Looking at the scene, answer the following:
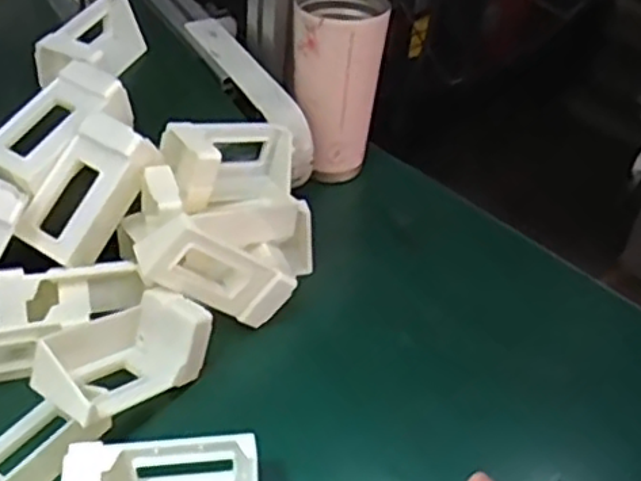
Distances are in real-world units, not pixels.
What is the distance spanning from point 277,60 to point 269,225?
0.200 meters

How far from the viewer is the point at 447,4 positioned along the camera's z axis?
2.167 metres

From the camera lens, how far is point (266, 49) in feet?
2.359

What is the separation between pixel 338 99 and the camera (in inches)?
26.48

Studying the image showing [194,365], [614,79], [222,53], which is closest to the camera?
[194,365]

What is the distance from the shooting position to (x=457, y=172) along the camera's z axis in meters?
2.787

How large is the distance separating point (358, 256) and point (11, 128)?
295 millimetres

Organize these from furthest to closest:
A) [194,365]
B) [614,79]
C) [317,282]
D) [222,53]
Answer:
[614,79], [222,53], [317,282], [194,365]

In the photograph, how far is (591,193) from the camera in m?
2.648

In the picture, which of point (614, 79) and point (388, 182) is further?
point (614, 79)

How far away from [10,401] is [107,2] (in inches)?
13.96

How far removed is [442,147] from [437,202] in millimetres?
2036

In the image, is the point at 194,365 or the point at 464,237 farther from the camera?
the point at 464,237

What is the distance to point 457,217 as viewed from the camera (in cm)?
69.9

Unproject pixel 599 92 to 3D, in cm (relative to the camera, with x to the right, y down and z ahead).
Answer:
(86.2, -45.7, 244.3)

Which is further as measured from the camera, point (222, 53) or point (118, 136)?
point (222, 53)

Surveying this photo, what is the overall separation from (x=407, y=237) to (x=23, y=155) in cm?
32.6

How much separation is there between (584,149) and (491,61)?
0.471 meters

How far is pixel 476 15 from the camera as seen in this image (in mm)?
2172

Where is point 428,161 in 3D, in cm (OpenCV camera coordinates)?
(38.1, -27.7, 275.7)

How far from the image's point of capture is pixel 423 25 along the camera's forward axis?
1.908 metres

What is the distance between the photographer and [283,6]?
2.260 feet

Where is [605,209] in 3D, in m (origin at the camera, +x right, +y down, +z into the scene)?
(0.955, -0.105, 2.658)
